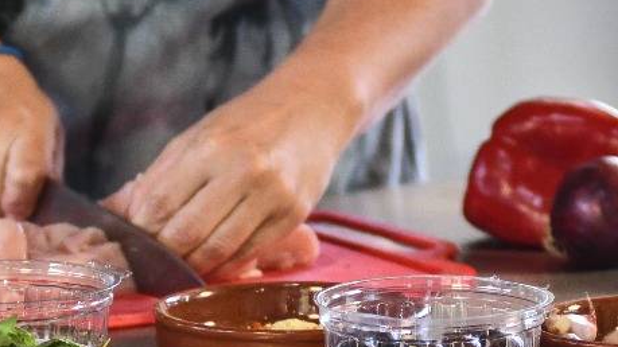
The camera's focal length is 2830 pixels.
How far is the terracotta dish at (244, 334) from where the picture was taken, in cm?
Somewhere near 149.7 centimeters.
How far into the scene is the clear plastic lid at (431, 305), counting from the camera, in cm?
It's about 149.4 centimeters away.
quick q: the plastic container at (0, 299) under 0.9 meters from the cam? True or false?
false
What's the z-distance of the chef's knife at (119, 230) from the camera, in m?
The camera is 1.757 meters from the chef's knife at (119, 230).
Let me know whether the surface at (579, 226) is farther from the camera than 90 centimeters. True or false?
true
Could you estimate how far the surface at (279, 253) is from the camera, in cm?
Close to 182.7 centimeters.
